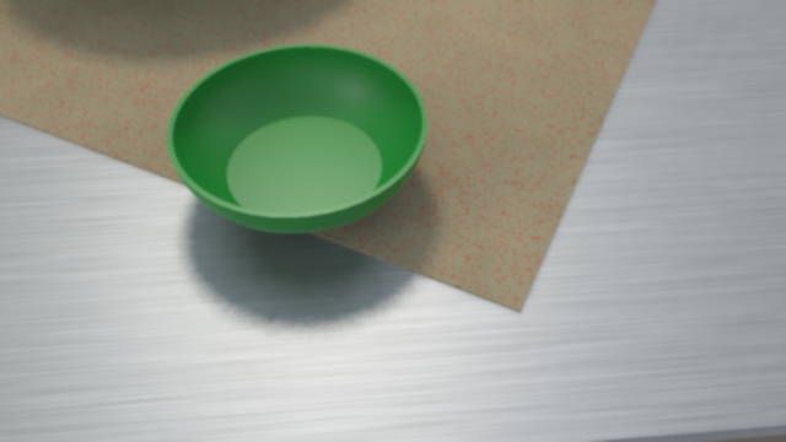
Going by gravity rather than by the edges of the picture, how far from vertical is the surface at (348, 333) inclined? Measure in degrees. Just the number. 90
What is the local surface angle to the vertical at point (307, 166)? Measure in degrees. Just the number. 90
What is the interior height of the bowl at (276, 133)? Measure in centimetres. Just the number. 2.2
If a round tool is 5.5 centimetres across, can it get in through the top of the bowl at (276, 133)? yes
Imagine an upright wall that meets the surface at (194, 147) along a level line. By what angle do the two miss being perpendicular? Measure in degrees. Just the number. 55
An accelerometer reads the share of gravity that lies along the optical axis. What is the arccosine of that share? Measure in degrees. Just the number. 41
